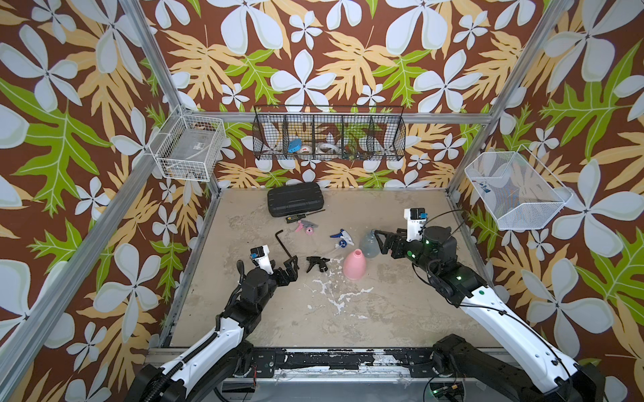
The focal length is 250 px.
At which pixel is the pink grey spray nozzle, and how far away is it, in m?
(309, 226), 1.069 m
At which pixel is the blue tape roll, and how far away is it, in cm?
(293, 145), 98.9 cm
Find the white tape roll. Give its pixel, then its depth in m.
(328, 147), 1.005 m
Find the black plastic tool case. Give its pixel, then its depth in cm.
(298, 198), 111.4 cm
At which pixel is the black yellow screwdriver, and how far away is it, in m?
(294, 218), 1.097 m
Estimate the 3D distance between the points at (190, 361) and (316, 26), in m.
0.919
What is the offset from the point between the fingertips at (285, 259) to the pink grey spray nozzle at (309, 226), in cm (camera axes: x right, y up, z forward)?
7.1, 9.9, 22.5
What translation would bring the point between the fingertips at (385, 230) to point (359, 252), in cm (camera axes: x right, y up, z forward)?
-6.8, -8.1, 9.4
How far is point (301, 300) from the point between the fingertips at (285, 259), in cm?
18.1
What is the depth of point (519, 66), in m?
0.814
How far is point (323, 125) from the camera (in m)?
0.960
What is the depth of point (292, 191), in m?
1.150
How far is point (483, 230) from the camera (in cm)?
102.7
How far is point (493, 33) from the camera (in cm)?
75.8
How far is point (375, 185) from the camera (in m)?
1.267
